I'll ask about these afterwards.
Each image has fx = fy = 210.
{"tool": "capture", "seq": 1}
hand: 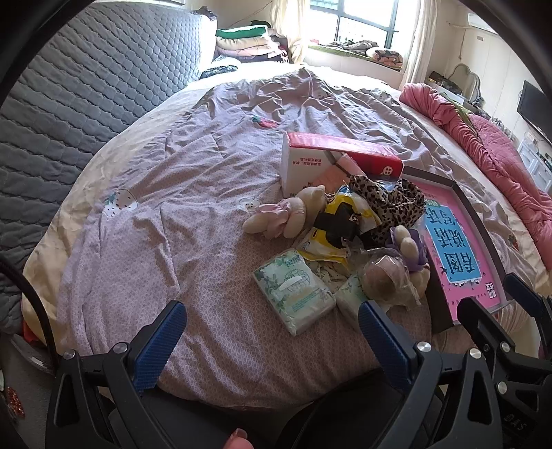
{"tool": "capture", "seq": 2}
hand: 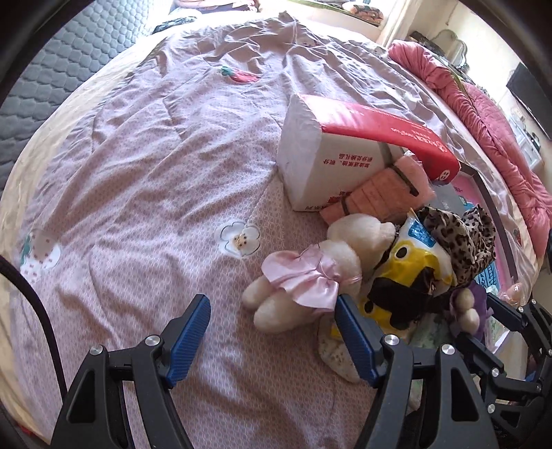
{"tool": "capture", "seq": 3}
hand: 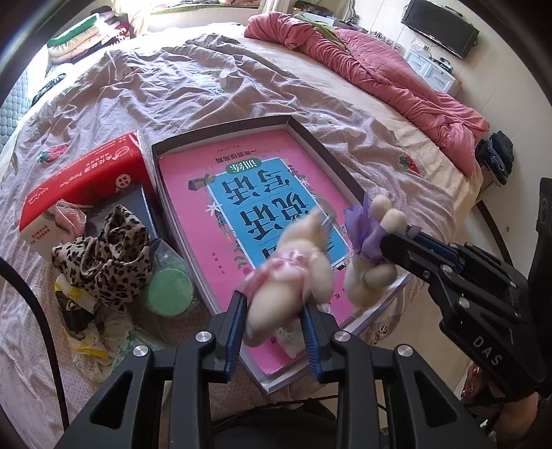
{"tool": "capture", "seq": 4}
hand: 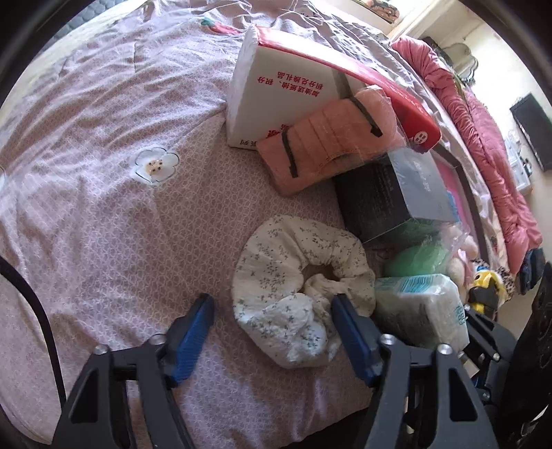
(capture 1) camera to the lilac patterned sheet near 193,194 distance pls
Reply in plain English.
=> From the lens, the lilac patterned sheet near 193,194 is about 30.0 cm away.
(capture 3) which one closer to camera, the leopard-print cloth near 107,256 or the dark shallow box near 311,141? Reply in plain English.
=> The nearer to the camera, of the leopard-print cloth near 107,256 and the dark shallow box near 311,141, is the leopard-print cloth.
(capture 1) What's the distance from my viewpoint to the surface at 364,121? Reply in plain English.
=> The camera sees the surface at 364,121 at a depth of 53.3 cm.
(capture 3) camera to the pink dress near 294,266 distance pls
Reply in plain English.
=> The distance from the camera to the pink dress near 294,266 comes out to 11.1 cm.
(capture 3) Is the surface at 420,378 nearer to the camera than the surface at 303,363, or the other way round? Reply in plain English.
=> Between the surface at 303,363 and the surface at 420,378, the one more in the foreground is the surface at 420,378.
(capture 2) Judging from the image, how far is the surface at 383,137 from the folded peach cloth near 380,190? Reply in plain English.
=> The surface at 383,137 and the folded peach cloth near 380,190 sit about 4.1 cm from each other.
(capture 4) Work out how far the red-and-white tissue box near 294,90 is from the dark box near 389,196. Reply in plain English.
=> The distance separating the red-and-white tissue box near 294,90 and the dark box near 389,196 is roughly 8.8 cm.
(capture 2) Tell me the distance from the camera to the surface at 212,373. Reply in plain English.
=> The surface at 212,373 appears at a camera distance of 11.5 cm.
